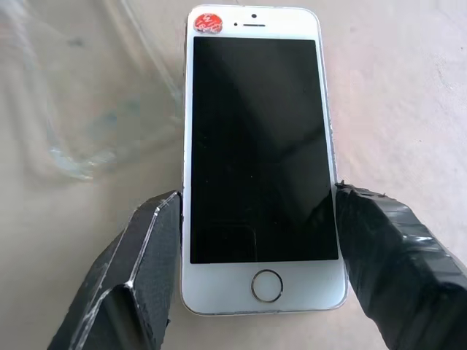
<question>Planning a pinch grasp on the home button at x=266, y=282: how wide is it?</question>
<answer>0.010 m</answer>
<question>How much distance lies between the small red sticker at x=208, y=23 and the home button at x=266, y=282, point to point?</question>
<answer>0.103 m</answer>
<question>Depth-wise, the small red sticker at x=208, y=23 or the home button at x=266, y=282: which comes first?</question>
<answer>The home button</answer>
